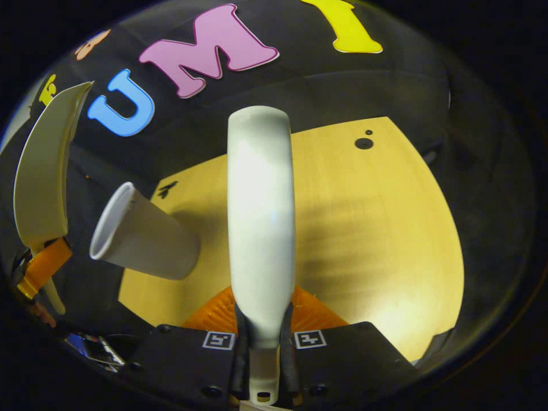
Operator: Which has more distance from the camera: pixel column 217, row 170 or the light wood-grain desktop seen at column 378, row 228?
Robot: pixel column 217, row 170
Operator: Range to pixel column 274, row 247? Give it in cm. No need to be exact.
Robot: around 9 cm
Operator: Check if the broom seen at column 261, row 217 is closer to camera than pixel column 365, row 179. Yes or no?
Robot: yes
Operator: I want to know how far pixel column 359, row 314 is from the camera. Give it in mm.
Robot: around 238 mm
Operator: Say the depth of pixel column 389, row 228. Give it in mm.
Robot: around 307 mm
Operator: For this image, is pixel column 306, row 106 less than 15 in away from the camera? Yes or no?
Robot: no
